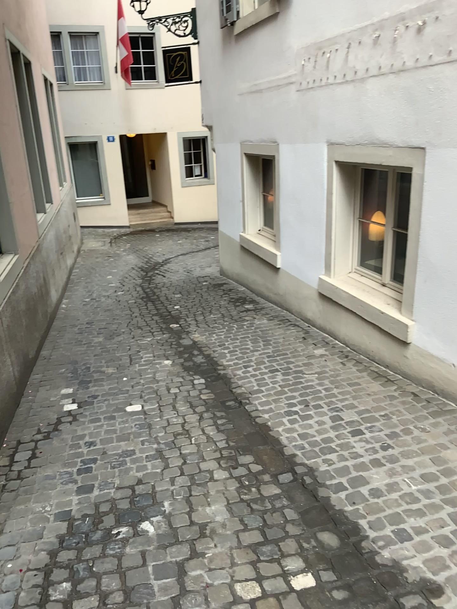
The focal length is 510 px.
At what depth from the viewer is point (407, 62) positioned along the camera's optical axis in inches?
129

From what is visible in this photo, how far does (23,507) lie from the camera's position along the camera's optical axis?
251 centimetres

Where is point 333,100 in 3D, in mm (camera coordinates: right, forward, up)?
(883, 4250, 1654)

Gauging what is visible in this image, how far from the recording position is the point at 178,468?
2.78m

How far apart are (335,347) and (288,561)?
2555 millimetres

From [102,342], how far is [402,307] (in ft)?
9.09

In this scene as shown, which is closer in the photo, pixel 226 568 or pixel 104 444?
pixel 226 568

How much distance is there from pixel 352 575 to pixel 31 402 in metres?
2.63

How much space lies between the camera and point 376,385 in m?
3.60

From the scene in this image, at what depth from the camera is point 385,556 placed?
2.06m

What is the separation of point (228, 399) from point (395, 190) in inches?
80.0

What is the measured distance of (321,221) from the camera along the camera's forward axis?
4.72 metres

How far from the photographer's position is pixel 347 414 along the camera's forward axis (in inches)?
128

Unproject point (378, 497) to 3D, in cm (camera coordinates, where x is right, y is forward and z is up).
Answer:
(72, 241, -95)

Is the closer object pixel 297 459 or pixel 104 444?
pixel 297 459

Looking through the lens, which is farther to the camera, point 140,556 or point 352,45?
point 352,45

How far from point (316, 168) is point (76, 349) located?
2784 millimetres

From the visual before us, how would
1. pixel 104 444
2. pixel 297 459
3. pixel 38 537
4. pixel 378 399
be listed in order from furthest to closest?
pixel 378 399
pixel 104 444
pixel 297 459
pixel 38 537

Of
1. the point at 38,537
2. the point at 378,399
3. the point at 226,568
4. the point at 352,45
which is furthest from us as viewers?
the point at 352,45

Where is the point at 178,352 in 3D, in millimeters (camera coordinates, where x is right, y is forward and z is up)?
(-444, 4605, -492)

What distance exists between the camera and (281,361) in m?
4.23

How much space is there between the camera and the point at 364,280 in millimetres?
4426

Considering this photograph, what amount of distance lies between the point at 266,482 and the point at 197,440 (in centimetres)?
62
